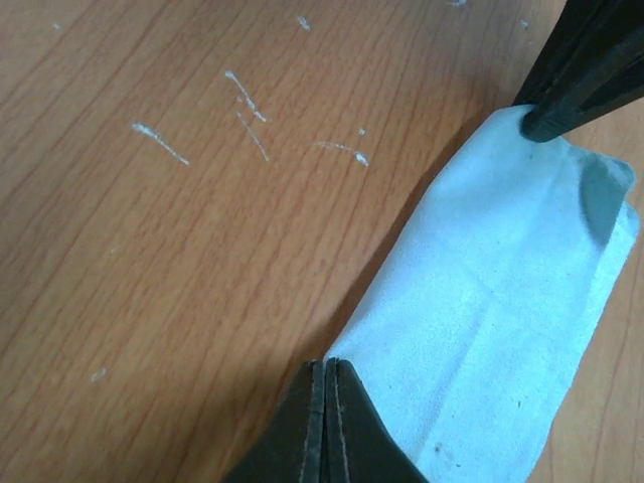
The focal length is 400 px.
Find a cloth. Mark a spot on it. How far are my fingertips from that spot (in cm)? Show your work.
Where the fingertips would meet: at (324, 386), depth ≈ 9.5 cm
Cloth: at (466, 337), depth ≈ 11.2 cm
Ahead = object depth − fingertip depth = 11.2 − 9.5 = 1.7 cm
Right of the fingertips ≈ 4.1 cm
Down from the fingertips ≈ -0.8 cm
Distance = √(ahead² + right² + down²) = √(1.7² + 4.1² + (-0.8)²) = 4.5 cm
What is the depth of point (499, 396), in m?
0.110
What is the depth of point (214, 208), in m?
0.108
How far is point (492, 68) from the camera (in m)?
0.152
